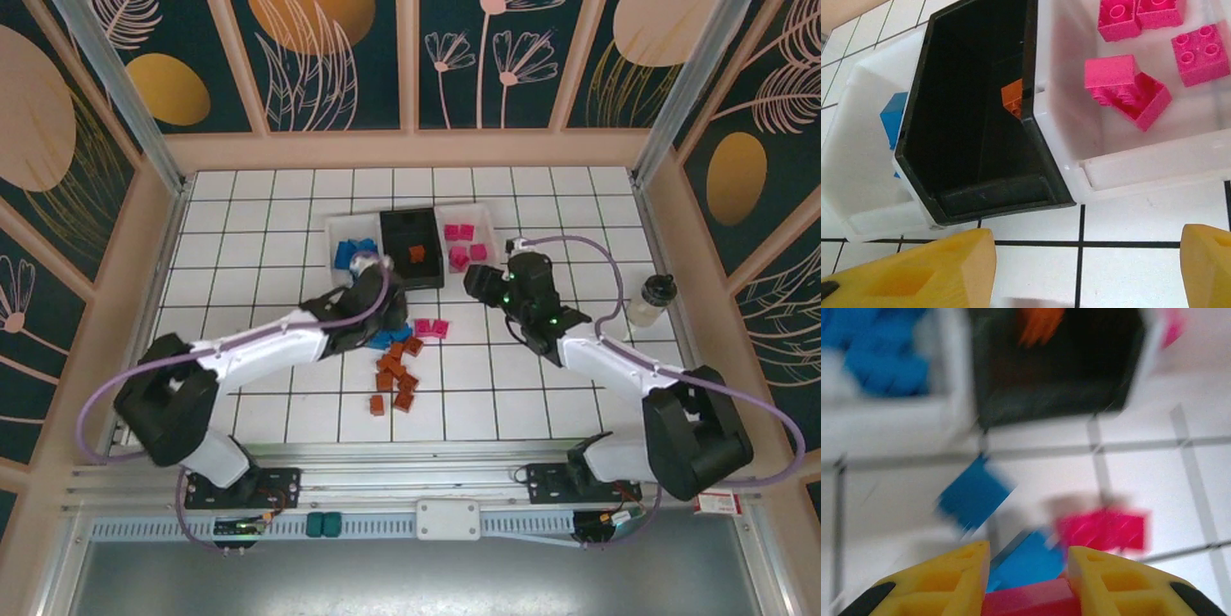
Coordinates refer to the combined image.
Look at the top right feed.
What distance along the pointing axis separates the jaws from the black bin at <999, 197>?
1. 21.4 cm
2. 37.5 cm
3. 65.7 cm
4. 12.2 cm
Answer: 4
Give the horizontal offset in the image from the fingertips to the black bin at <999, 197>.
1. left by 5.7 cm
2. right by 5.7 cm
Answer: 1
